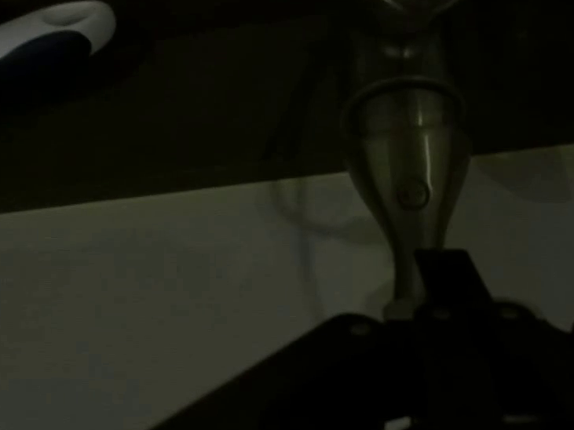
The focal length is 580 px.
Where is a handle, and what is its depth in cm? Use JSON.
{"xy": [45, 41], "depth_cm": 31.4}
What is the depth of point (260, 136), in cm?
36.3
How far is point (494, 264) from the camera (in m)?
0.320
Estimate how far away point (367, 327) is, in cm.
12.1
